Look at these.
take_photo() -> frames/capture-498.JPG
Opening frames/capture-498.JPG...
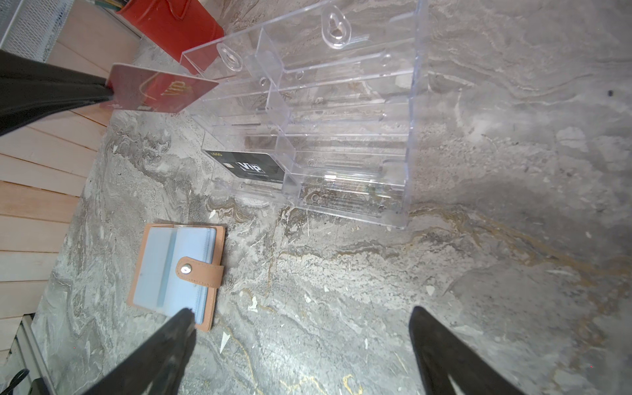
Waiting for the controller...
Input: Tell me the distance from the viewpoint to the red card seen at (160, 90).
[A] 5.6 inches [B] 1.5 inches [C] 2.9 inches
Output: A
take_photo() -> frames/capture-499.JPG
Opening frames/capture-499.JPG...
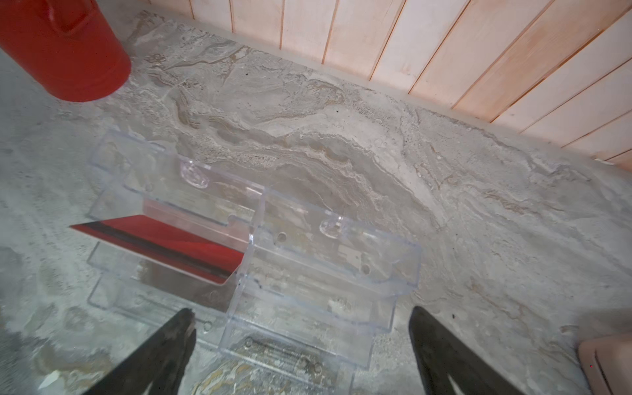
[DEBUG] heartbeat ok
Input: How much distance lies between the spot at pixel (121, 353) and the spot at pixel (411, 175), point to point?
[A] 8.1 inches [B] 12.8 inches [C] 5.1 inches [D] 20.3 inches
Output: B
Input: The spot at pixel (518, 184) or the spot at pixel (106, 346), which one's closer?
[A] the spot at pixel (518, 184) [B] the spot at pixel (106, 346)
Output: B
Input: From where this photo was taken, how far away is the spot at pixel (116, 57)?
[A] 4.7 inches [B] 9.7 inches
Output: B
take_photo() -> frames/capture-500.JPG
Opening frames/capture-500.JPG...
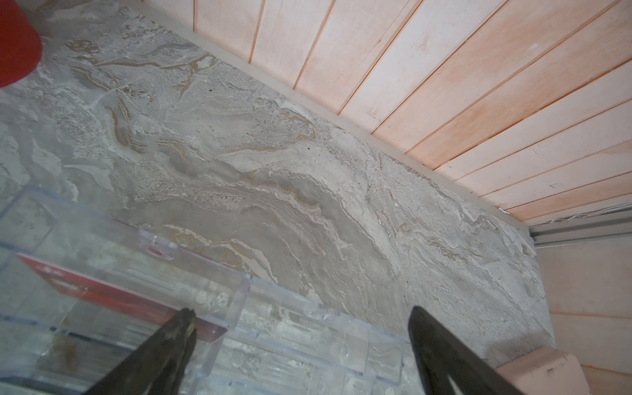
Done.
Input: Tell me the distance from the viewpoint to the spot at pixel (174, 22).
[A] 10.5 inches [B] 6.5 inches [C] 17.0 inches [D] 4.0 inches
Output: A
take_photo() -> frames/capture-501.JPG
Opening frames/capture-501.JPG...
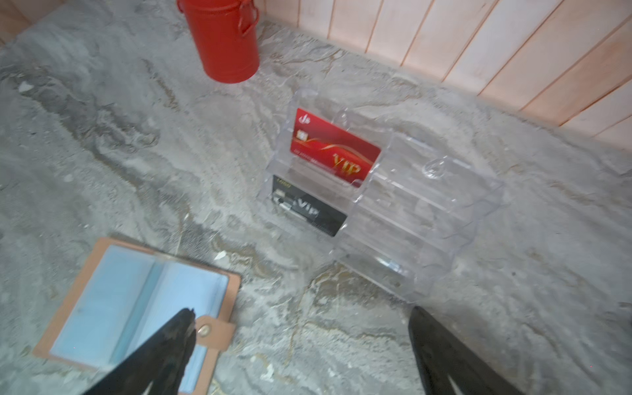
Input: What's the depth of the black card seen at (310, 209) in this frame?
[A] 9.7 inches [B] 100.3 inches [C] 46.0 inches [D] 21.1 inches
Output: A
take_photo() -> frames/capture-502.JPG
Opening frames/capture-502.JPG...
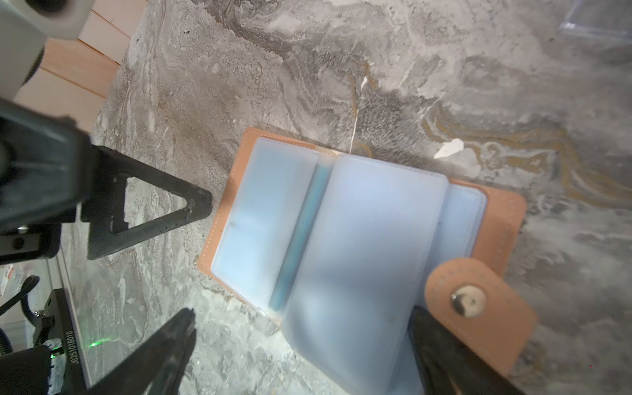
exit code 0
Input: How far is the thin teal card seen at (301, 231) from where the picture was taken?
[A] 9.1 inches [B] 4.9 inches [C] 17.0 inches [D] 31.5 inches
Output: B
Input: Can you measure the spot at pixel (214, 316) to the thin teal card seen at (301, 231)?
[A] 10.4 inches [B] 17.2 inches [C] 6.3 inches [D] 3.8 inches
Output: D
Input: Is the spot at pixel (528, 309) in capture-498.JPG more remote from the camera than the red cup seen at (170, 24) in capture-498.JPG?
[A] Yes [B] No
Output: B
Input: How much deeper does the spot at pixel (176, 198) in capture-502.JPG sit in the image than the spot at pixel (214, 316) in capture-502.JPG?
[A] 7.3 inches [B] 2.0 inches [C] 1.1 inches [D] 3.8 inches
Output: B
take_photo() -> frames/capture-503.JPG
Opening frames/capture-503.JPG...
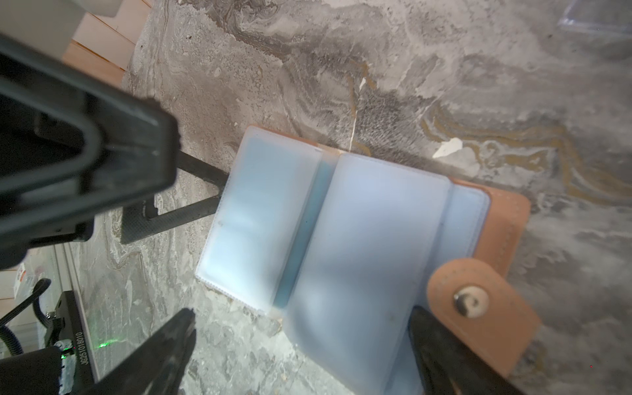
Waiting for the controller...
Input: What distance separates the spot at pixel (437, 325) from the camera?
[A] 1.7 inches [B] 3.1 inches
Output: B
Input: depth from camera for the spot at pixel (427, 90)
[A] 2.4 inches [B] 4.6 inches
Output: B
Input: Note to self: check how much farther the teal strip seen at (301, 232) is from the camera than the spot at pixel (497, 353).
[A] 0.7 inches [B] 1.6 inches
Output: B
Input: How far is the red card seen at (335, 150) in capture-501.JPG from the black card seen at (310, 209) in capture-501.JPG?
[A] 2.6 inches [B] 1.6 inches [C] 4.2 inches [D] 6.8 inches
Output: A
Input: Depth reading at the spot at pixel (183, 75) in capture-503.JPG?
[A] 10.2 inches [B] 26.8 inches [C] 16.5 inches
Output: A
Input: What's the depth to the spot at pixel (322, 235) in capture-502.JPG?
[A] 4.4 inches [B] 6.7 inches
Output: A
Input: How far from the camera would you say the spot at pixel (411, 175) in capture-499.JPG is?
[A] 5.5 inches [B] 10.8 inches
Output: B
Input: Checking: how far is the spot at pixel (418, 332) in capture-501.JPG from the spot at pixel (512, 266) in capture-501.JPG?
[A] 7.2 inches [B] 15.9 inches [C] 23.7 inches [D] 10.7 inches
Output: D
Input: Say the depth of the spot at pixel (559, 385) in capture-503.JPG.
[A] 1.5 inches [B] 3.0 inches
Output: B
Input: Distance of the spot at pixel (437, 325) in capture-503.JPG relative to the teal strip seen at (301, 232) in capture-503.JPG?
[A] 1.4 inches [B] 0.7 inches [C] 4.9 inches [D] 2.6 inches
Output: D
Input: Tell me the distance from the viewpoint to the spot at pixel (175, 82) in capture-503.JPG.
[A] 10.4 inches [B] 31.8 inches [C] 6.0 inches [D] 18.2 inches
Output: A
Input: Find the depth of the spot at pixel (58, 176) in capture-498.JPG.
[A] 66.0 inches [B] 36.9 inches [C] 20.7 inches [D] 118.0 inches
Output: C
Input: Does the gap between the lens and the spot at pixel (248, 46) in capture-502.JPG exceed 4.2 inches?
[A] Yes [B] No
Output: A
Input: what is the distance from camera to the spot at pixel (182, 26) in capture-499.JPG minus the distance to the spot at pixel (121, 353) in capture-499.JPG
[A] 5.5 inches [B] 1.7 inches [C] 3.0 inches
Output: A
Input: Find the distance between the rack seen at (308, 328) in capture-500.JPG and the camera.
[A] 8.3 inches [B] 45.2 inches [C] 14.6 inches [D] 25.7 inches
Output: A
